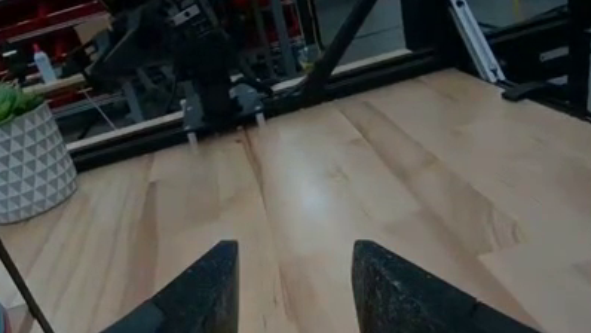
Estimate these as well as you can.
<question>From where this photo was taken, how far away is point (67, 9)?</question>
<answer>around 346.1 cm</answer>
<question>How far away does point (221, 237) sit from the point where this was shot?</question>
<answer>around 44.0 cm</answer>
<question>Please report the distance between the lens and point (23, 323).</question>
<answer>around 37.2 cm</answer>
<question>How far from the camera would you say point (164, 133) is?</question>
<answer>around 72.4 cm</answer>
